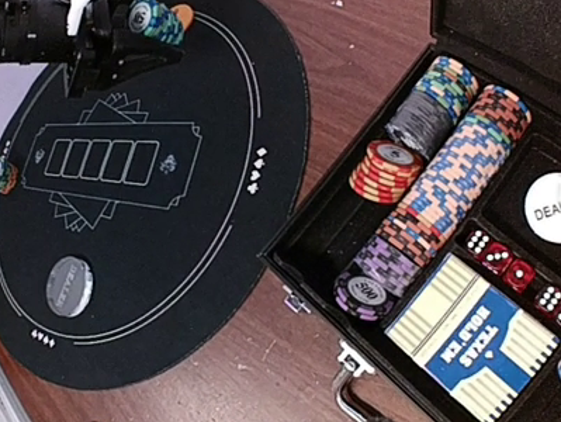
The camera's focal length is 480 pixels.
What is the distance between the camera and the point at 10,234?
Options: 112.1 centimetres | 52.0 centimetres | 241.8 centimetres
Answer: 52.0 centimetres
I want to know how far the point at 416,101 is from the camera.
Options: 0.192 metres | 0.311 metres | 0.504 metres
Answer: 0.311 metres
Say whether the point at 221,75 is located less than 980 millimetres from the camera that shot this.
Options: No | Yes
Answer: Yes
